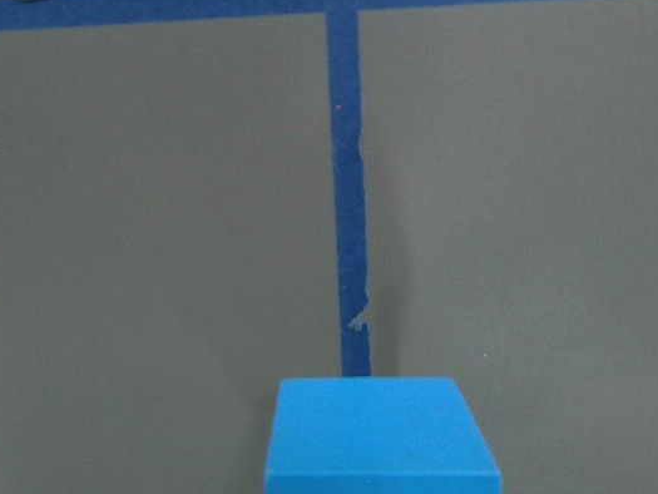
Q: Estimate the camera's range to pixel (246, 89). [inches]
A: 7 in.
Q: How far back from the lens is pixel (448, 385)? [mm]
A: 153 mm.
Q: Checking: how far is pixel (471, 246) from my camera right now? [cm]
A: 19 cm.
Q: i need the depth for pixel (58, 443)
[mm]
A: 205 mm.
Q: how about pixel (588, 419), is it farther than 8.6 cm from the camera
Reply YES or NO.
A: YES.
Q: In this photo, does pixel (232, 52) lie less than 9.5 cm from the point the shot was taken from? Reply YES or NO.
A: NO.
